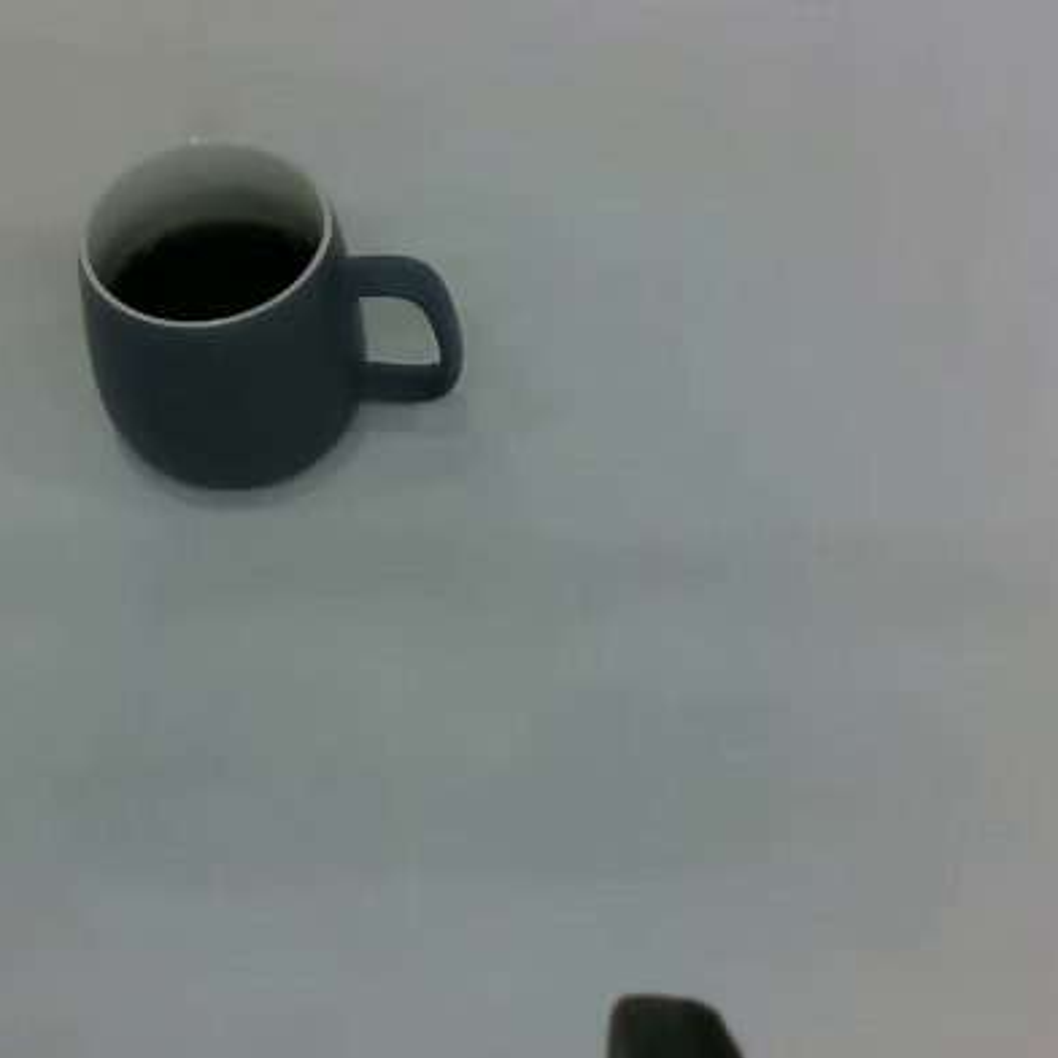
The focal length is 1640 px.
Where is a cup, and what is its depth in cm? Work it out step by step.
Position in the image: (233, 403)
Opposite edges: (170, 153), (328, 445)
Apparent size = √((328 - 170)² + (445 - 153)²) = 332 px
Physical size ≈ 11.0 cm
Distance = focal length · physical size / apparent size = 1640 · 11.0 / 332 = 54.3 cm
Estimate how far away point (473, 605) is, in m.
0.552
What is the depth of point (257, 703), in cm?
53.7
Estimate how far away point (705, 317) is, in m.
0.607
